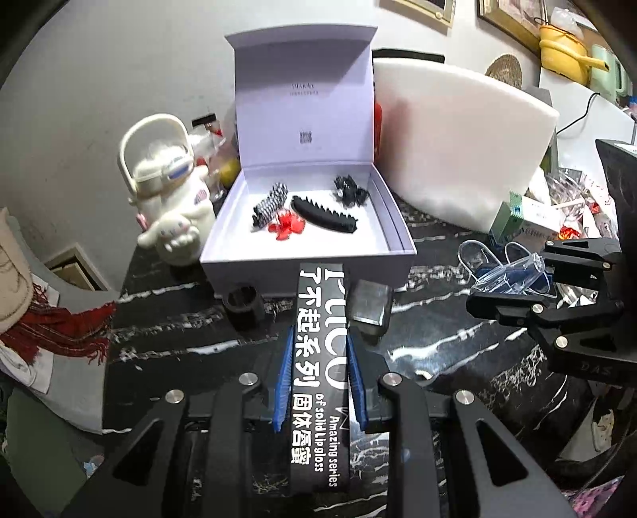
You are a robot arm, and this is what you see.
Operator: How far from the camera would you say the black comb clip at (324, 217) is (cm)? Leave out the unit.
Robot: 33.5
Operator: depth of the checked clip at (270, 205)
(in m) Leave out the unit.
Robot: 0.336
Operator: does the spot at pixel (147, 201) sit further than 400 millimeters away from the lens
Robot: No.
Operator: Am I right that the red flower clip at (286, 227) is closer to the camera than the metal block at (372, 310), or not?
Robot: No.
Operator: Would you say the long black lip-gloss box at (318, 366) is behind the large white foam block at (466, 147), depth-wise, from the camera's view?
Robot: No.
